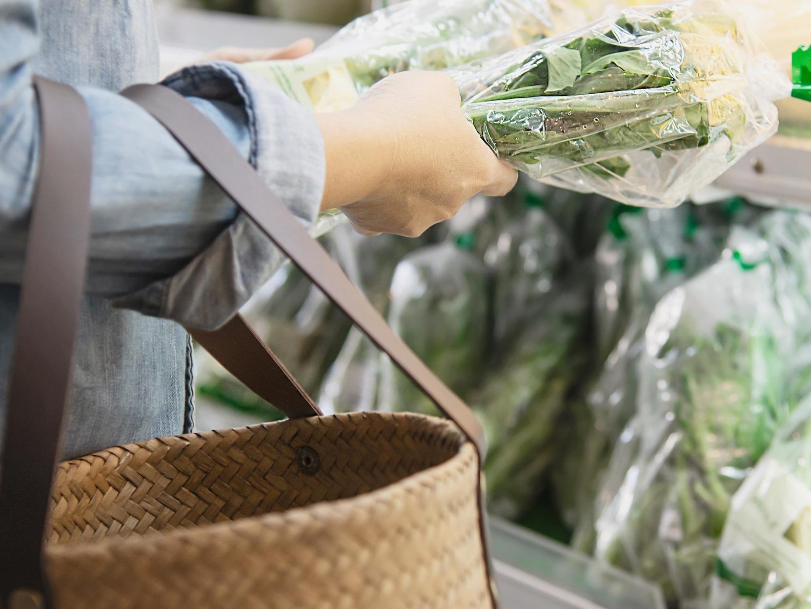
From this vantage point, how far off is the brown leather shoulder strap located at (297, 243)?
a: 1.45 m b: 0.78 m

b

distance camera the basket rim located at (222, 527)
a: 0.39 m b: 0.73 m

b

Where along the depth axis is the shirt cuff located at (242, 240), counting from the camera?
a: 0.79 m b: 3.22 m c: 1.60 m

a

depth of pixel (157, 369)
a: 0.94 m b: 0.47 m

a

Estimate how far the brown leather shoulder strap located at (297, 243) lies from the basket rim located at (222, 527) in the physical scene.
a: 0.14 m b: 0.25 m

a

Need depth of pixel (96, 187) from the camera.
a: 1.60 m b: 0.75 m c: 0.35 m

b

